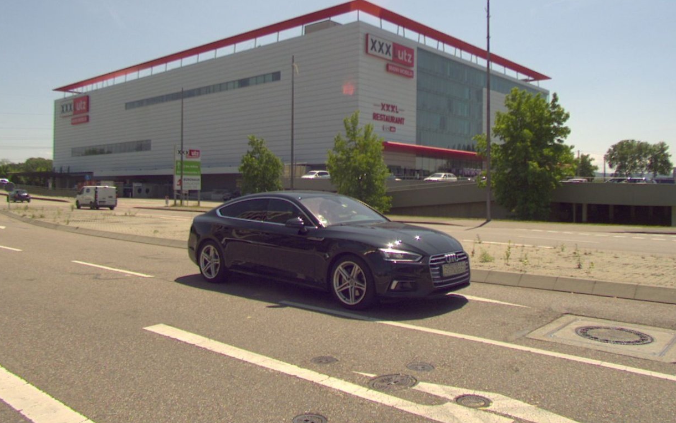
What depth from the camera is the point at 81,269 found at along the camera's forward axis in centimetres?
1006

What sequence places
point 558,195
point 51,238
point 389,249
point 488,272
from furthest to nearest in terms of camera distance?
1. point 558,195
2. point 51,238
3. point 488,272
4. point 389,249

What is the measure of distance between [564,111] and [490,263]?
25580 mm

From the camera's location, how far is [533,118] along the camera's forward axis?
33851 mm

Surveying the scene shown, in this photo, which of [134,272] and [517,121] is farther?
[517,121]

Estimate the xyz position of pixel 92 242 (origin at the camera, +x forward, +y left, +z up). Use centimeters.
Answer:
(1566, 699, -84)

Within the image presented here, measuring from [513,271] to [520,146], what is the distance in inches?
955

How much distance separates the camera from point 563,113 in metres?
31.8

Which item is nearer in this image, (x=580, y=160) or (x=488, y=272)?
(x=488, y=272)

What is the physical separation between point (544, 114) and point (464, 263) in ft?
95.5

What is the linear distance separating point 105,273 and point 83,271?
1.76 ft

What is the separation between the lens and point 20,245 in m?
14.8

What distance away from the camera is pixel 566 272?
826 cm

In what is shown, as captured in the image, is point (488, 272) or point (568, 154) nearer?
point (488, 272)

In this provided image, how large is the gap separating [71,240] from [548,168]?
2576 cm

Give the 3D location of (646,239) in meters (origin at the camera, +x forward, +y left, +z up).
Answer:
(20.47, -11.20, -0.96)

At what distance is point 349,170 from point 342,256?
34352 mm

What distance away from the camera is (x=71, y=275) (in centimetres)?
929

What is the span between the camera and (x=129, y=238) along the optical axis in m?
15.5

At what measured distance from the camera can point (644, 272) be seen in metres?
8.47

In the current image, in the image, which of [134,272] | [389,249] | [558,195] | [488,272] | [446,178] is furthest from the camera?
[446,178]

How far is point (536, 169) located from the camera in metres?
30.7

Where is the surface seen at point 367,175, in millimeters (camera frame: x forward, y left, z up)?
(40850, -2143, 2618)
